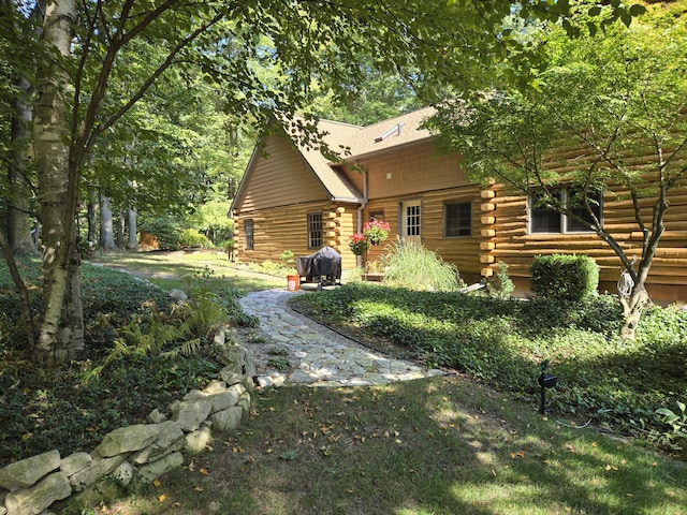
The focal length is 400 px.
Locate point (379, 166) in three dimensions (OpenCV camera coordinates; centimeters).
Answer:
(126, -319, 1398)

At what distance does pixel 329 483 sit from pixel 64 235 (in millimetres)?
2853

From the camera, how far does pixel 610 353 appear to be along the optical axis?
18.9 ft

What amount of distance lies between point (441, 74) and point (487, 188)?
7.37m

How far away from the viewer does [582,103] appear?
220 inches

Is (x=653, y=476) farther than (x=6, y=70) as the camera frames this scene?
No

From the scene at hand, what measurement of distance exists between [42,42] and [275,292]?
762 cm

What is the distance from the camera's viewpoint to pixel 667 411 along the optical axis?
3.80 metres

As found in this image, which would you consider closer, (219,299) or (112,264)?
(219,299)

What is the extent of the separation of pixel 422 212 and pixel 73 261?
1050cm

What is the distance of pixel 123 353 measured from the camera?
12.3 feet

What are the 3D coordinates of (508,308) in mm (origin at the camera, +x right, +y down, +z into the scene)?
(3181, 984, 7676)

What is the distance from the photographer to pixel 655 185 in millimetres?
6969

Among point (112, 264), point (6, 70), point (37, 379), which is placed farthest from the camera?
point (112, 264)

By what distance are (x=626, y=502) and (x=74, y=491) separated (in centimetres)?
340

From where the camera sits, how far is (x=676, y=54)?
5.15 m

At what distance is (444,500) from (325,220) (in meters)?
12.4

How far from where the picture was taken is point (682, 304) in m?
7.43

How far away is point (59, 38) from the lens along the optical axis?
3.68 m

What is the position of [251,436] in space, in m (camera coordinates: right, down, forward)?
(-0.73, 1.43, 3.17)

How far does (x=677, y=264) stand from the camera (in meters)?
7.57

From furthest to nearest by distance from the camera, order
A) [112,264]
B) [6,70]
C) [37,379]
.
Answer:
[112,264] > [6,70] > [37,379]

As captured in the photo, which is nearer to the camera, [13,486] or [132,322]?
[13,486]
